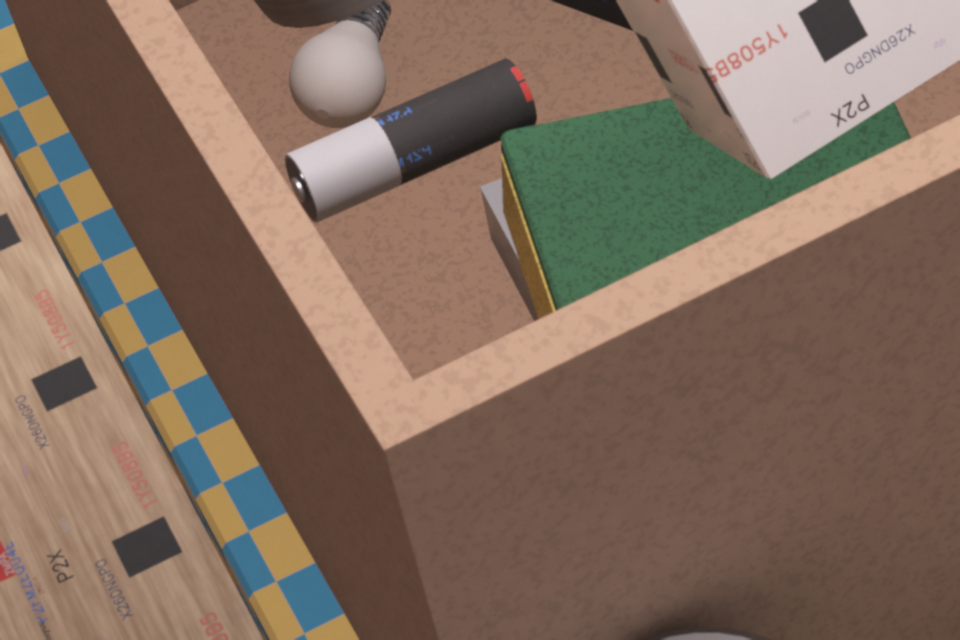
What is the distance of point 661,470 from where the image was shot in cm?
56.9

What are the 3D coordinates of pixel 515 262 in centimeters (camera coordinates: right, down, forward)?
(1.1, -1.8, 80.6)

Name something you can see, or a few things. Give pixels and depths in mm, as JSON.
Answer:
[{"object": "bulb", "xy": [342, 70], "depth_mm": 856}]

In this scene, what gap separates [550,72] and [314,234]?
0.339 meters

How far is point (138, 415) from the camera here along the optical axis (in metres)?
1.870

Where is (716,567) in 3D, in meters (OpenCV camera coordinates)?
(0.057, 0.060, 0.608)

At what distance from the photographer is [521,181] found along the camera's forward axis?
69.8 centimetres

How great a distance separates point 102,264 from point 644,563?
325mm

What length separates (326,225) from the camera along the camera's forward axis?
853 millimetres

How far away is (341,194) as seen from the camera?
69.6 cm

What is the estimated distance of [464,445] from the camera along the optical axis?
0.528m

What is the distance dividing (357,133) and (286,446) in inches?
3.51

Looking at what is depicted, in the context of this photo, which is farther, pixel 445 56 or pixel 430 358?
pixel 445 56

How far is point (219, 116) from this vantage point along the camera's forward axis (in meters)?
0.584

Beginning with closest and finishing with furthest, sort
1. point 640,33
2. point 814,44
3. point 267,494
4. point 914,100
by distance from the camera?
point 814,44, point 640,33, point 267,494, point 914,100

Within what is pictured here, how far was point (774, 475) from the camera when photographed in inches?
23.32

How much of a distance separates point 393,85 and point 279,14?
0.084 m

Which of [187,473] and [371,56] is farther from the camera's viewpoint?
[371,56]
